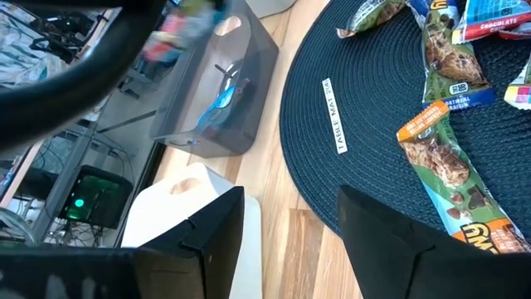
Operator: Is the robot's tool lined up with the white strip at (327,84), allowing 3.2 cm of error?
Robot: no
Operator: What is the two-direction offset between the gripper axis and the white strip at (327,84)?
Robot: right: 56 mm, up: 24 mm
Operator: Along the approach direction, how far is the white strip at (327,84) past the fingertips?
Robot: 213 mm
